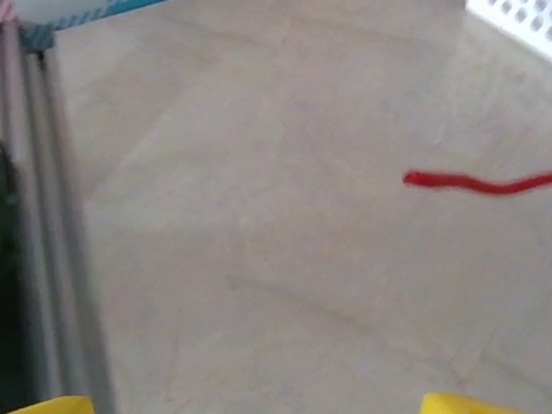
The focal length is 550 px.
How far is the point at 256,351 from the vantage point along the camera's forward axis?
26.6 cm

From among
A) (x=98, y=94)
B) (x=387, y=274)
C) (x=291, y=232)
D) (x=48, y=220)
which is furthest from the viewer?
(x=98, y=94)

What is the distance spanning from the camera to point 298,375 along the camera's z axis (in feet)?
0.843

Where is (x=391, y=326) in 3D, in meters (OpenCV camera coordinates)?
(0.056, 0.058, 0.270)

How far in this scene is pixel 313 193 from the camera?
1.095ft

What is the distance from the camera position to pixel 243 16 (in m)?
0.484

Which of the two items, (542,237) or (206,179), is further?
(206,179)

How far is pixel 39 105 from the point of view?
1.392ft

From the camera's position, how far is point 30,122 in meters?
0.411

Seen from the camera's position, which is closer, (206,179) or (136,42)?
(206,179)

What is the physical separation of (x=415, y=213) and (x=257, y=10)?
0.264 meters

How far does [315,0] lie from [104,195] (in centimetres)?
26.6

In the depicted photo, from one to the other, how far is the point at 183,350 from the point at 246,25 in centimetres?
30.4

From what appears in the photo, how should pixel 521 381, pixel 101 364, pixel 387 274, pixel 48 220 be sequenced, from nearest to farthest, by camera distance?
pixel 521 381 < pixel 101 364 < pixel 387 274 < pixel 48 220

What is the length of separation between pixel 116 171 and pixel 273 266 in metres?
0.135

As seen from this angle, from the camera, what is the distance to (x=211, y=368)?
0.262 m

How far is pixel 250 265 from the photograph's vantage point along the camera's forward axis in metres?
0.302

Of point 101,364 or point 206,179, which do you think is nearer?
point 101,364

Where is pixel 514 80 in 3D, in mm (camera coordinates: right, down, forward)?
(165, -87, 389)

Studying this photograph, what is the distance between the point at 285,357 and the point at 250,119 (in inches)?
7.20

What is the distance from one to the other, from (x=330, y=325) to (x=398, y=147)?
0.444 feet

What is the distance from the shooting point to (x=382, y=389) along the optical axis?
0.249 metres

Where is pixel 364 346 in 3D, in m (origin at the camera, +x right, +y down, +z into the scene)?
(0.042, 0.067, 0.264)
